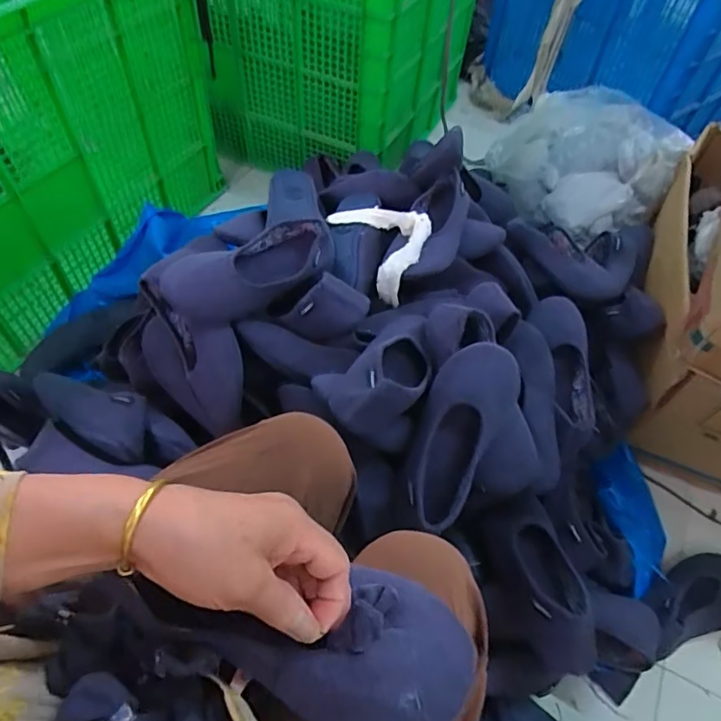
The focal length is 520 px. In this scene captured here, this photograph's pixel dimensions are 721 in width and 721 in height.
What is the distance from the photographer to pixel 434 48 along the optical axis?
1300 mm

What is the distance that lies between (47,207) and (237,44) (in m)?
0.588

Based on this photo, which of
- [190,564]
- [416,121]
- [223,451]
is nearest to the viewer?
[190,564]

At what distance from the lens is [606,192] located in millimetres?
1171

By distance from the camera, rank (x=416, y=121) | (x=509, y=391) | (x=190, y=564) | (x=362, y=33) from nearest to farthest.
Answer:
(x=190, y=564) → (x=509, y=391) → (x=362, y=33) → (x=416, y=121)

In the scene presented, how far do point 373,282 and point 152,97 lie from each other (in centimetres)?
68.1

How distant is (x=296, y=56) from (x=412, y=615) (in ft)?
3.901

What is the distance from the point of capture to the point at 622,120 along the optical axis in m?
1.280

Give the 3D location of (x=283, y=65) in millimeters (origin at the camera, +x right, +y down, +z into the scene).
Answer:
(-174, -668, 1188)

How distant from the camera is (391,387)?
1.932 feet

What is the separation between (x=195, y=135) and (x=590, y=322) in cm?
96.8

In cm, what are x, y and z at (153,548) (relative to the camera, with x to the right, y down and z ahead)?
(-10.3, 9.4, 26.3)

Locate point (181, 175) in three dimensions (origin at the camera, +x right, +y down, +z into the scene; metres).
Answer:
(-0.423, -0.437, 1.241)

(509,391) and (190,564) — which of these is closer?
(190,564)

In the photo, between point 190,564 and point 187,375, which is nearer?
point 190,564

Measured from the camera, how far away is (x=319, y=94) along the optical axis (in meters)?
1.219

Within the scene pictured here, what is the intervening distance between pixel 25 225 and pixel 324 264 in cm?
58.2

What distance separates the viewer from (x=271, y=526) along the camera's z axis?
28.4 centimetres

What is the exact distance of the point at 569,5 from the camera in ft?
4.599

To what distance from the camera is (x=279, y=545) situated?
0.922ft

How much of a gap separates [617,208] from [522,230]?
292 mm

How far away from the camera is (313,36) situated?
3.644 ft

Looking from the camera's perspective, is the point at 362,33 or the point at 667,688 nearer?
the point at 667,688
